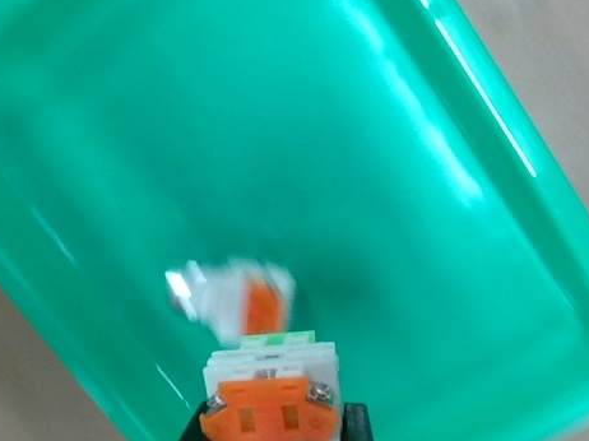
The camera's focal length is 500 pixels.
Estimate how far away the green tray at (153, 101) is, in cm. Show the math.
Actual size ≈ 27.0 cm
Edges: (53, 347), (496, 70)
Size in pixels = √((496 − 53)² + (347 − 70)²) = 522 px
Depth = focal length × actual size / size in pixels = 500 × 27.0 / 522 = 25.9 cm
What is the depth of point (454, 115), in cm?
23.7
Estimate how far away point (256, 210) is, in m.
0.267
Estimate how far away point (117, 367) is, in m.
0.295
